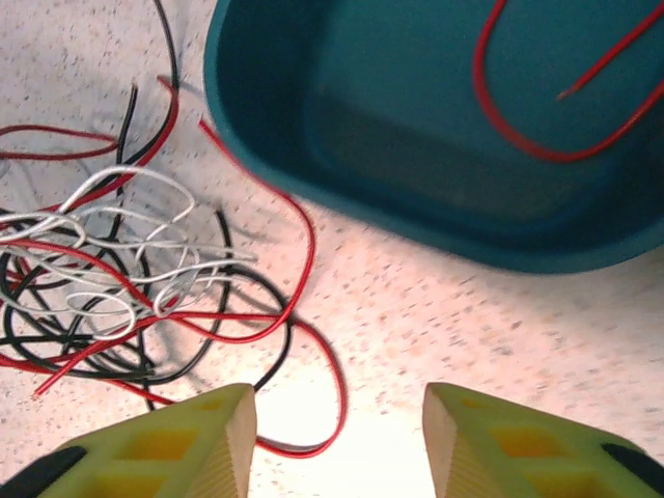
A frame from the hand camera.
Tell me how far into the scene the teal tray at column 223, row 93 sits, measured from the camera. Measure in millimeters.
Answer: 145mm
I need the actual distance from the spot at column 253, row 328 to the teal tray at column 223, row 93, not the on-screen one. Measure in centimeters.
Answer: 11.5cm
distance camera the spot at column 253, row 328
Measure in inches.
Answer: 8.2in
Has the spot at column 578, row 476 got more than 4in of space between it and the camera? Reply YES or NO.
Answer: NO
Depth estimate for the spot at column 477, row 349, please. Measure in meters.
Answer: 0.174m
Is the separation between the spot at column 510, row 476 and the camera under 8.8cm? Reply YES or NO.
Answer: YES
